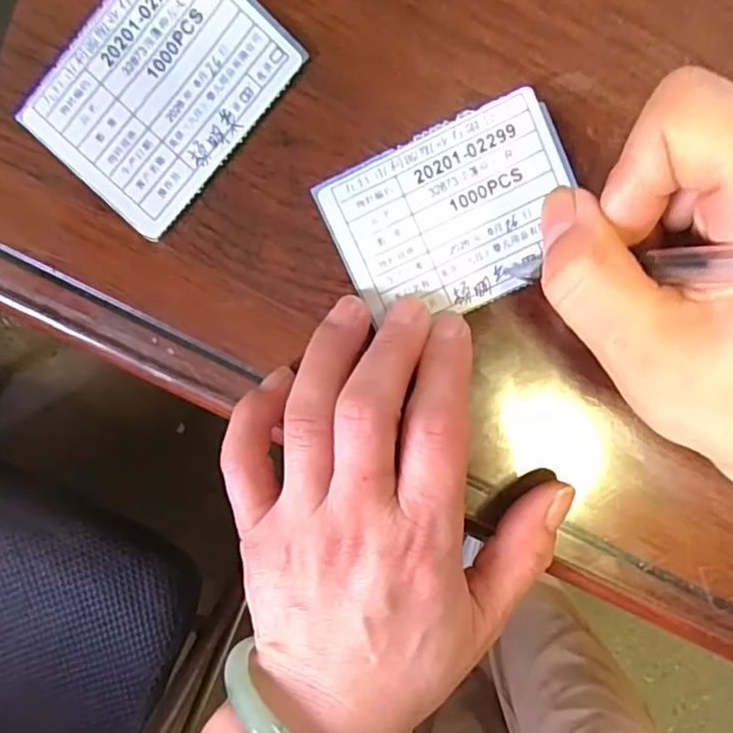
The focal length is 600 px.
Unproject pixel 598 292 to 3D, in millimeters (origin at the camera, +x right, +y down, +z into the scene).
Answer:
(63, -19, 164)

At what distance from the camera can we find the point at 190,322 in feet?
0.743

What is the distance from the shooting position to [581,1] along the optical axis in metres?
0.216

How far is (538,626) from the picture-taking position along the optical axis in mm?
705

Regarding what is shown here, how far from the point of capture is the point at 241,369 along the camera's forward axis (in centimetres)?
22.8

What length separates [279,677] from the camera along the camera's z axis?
200mm

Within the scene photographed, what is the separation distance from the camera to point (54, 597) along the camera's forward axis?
0.566 metres

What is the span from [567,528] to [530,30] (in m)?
0.178

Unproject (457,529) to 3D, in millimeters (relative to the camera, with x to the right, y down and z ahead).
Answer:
(30, 54, 193)

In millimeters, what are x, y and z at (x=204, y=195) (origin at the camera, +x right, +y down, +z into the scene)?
(-57, -60, 224)

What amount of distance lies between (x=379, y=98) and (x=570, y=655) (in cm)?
65.0

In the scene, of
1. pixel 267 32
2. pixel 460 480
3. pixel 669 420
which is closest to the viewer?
pixel 669 420

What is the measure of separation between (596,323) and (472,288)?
0.061m

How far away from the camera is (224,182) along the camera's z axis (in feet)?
0.735

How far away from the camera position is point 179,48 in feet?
0.721

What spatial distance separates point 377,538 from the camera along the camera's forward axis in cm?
19.0

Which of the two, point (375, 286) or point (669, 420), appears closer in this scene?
point (669, 420)

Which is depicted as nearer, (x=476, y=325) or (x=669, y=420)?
(x=669, y=420)

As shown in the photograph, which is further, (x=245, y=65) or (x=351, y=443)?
(x=245, y=65)

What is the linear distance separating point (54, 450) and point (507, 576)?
1.037 meters

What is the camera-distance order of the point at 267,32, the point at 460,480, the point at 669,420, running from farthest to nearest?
the point at 267,32
the point at 460,480
the point at 669,420

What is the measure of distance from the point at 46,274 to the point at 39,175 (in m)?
0.035

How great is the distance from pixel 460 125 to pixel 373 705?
0.199 m
